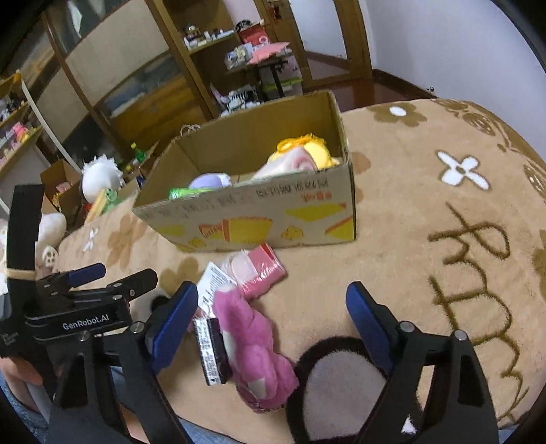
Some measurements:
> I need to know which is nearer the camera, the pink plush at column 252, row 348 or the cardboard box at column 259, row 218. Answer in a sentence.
Of the two, the pink plush at column 252, row 348 and the cardboard box at column 259, row 218, the one nearest the camera is the pink plush.
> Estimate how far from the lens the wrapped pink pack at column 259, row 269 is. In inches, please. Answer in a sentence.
Measured from the camera, the wrapped pink pack at column 259, row 269 is 8.4 inches away.
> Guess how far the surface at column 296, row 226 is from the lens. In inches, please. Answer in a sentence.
The z-distance from the camera to the surface at column 296, row 226 is 7.9 inches.
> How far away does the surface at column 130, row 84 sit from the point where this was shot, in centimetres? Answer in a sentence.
From where the picture was taken, the surface at column 130, row 84 is about 88.5 centimetres away.
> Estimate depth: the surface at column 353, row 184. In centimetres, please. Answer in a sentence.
The camera is separated from the surface at column 353, row 184 by 14.7 centimetres.
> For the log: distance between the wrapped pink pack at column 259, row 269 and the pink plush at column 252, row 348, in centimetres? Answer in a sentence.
The vector from the wrapped pink pack at column 259, row 269 to the pink plush at column 252, row 348 has a length of 8.8 centimetres.
